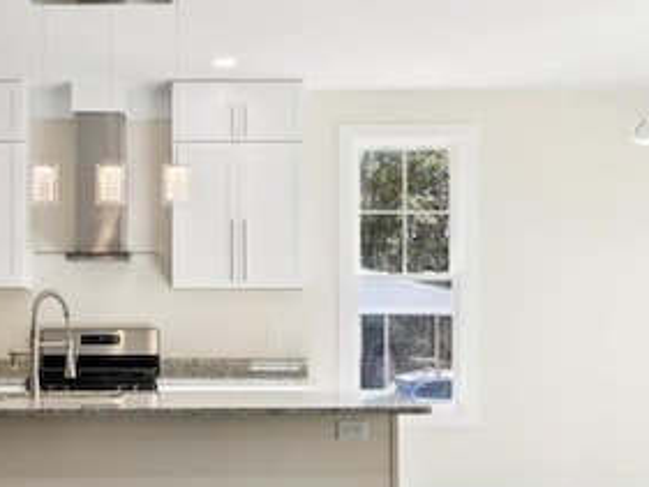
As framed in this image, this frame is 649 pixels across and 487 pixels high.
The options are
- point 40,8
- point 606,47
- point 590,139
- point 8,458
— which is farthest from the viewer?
point 590,139

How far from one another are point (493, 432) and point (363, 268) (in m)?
1.35

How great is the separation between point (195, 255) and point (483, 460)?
90.6 inches

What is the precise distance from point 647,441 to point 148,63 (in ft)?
13.1

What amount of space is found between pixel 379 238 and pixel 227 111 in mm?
1343

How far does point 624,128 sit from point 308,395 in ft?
11.2

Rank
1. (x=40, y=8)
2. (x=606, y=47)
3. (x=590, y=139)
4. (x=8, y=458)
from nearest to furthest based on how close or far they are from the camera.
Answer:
1. (x=8, y=458)
2. (x=40, y=8)
3. (x=606, y=47)
4. (x=590, y=139)

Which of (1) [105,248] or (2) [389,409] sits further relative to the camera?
(1) [105,248]

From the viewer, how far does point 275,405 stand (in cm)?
387

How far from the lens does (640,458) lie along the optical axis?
656 centimetres

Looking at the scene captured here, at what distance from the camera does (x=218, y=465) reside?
3.93 m

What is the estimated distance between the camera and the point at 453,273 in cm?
659

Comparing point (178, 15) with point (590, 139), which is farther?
point (590, 139)

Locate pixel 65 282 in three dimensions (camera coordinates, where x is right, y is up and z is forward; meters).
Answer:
(-1.69, -0.25, 6.19)

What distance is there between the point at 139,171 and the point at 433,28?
86.1 inches

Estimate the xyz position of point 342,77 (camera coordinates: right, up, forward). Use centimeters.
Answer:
(10, 101, 614)

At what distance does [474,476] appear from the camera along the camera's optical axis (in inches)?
252

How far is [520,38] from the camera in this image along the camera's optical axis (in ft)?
17.7

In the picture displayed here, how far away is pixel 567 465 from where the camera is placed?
650cm

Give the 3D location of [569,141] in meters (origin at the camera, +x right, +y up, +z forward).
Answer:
(1.55, 0.64, 6.69)

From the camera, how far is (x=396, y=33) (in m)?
5.22

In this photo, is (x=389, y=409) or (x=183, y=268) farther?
(x=183, y=268)

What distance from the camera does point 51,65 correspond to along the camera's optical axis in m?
5.57
